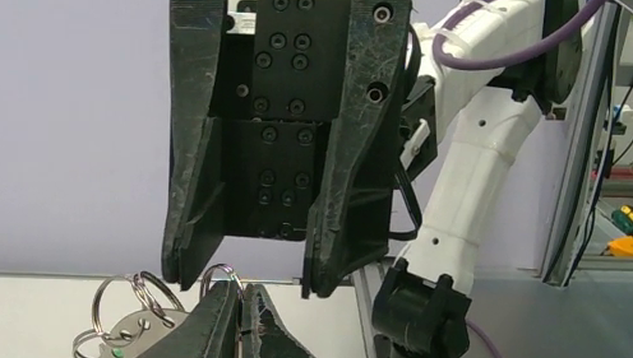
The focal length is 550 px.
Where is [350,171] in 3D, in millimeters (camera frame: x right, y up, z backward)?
(10, 2, -180)

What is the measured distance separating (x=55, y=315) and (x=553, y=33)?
65.6 centimetres

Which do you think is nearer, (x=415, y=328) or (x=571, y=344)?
(x=415, y=328)

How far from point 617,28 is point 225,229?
0.656 m

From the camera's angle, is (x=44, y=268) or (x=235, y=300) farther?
(x=44, y=268)

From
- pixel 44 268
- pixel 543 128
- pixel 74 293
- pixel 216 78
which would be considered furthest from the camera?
pixel 44 268

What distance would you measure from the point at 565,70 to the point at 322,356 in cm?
39.5

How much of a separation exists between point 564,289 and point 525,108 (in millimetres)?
417

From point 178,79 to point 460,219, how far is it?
374 mm

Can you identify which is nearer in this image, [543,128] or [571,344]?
[571,344]

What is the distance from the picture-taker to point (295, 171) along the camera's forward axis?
223mm

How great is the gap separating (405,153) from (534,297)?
54.5 centimetres

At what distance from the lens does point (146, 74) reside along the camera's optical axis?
2.523 ft

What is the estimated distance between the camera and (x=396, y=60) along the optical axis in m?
0.204

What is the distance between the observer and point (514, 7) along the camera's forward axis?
1.520 feet

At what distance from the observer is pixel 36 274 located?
31.90 inches

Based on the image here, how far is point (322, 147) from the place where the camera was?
22.2 centimetres

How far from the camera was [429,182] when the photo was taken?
0.830 meters

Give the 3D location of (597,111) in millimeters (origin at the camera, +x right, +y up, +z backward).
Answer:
(357, 84, -754)

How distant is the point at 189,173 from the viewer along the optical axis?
18.0 centimetres

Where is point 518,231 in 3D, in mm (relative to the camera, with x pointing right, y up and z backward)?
(299, -80, -853)

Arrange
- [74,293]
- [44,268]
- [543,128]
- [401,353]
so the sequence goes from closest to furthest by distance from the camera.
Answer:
[401,353]
[74,293]
[543,128]
[44,268]

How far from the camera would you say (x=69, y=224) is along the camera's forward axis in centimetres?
83.7
